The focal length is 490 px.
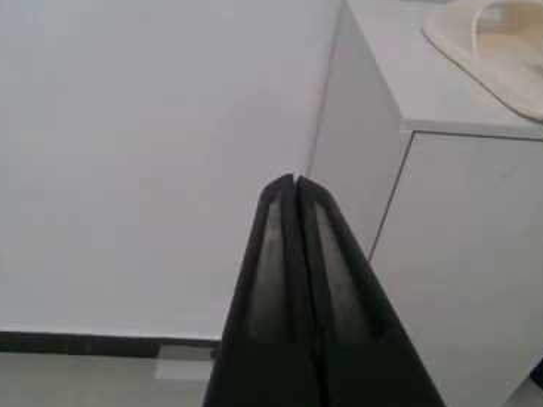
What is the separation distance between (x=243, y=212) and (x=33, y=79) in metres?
0.33

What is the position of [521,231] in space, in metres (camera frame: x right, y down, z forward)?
(0.199, 0.023, 0.390)

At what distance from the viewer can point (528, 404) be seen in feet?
2.79

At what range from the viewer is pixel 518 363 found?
54.0 cm

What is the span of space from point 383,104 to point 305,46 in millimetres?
234

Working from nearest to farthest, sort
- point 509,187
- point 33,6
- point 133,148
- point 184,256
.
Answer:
point 509,187 → point 33,6 → point 133,148 → point 184,256

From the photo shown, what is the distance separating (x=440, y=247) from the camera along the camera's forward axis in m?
0.39

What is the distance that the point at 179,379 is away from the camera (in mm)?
934

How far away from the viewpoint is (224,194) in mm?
701

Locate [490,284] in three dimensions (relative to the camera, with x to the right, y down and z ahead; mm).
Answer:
(194, 73, 435)

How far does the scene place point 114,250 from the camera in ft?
2.52

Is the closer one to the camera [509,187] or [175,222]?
[509,187]

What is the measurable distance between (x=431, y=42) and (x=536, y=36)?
0.10 meters

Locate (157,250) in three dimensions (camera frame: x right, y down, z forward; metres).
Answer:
(-0.184, 0.076, 0.771)

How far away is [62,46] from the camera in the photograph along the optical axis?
1.815 ft

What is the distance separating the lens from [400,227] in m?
0.37

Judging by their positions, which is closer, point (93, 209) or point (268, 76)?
point (268, 76)

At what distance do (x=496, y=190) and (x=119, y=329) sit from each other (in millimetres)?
751

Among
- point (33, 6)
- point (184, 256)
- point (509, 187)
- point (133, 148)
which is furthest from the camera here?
point (184, 256)

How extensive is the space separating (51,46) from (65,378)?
0.65 metres

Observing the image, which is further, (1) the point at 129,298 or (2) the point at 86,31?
(1) the point at 129,298

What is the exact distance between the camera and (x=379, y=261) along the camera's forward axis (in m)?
0.39

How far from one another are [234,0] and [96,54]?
17.2cm
